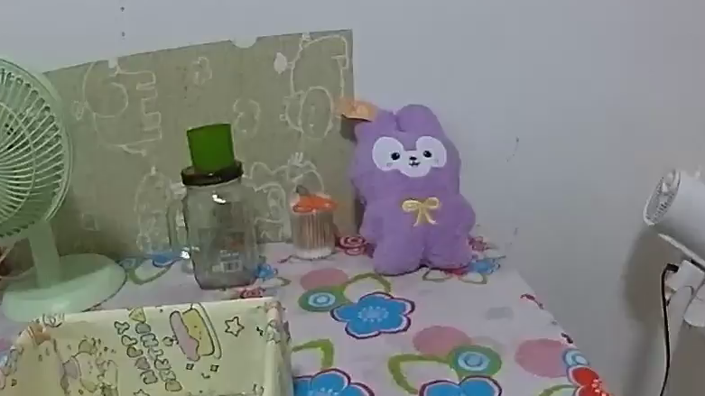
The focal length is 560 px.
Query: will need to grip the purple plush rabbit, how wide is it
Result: around 11.9 cm
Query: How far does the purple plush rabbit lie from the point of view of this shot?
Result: around 62.5 cm
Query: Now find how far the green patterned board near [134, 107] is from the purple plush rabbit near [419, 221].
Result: around 40.5 cm
